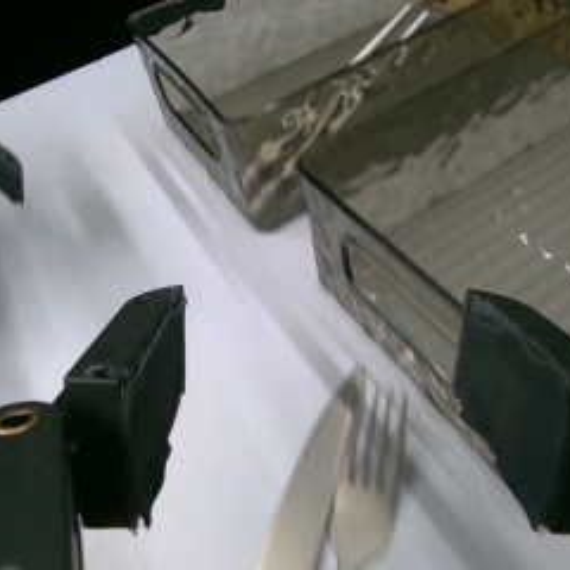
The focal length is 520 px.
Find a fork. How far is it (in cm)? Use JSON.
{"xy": [366, 492], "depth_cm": 19.9}
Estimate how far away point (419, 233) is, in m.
0.28
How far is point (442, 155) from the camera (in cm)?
26.5
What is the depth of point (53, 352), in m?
0.27
